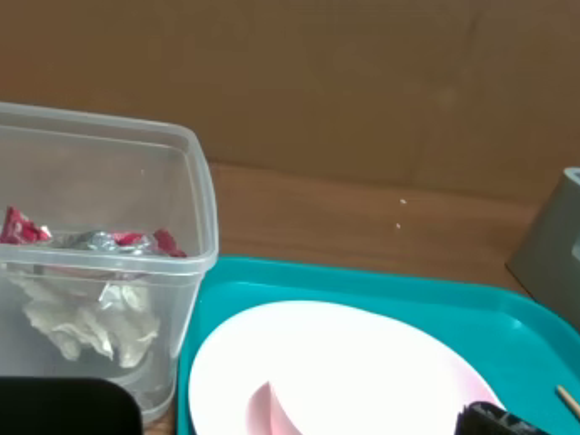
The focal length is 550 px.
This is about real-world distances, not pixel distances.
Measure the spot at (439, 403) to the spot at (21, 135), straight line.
0.318 m

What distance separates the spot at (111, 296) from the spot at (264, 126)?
0.393 m

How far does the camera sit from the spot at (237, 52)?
0.569 m

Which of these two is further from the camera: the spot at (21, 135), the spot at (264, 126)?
The spot at (264, 126)

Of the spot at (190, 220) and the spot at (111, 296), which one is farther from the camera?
The spot at (190, 220)

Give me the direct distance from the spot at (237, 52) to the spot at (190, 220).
0.304 m

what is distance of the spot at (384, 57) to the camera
0.603 m

